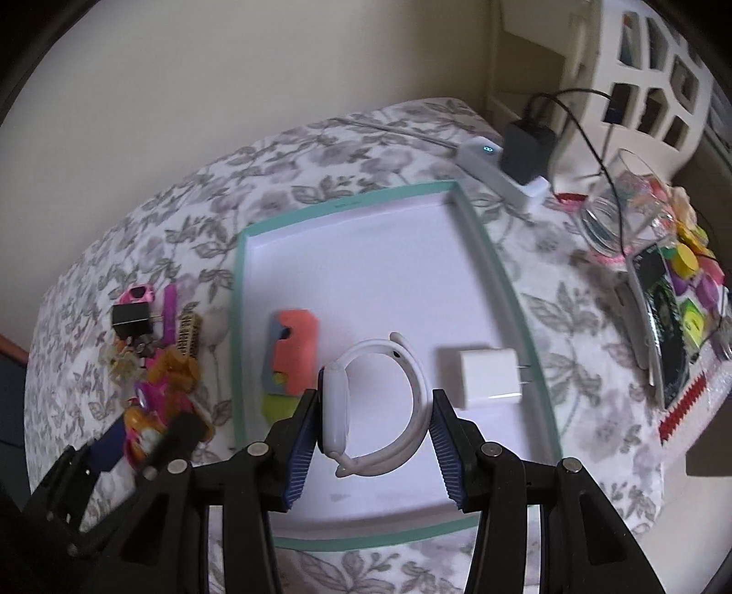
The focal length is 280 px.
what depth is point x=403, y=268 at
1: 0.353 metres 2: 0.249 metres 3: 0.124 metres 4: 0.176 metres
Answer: 2
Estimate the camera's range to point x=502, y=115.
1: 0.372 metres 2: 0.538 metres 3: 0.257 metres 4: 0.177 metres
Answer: 1
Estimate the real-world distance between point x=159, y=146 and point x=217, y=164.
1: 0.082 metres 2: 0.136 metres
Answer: 2
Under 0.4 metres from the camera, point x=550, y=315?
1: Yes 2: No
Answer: 1
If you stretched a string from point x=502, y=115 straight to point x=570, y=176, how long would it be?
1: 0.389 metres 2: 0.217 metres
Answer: 2
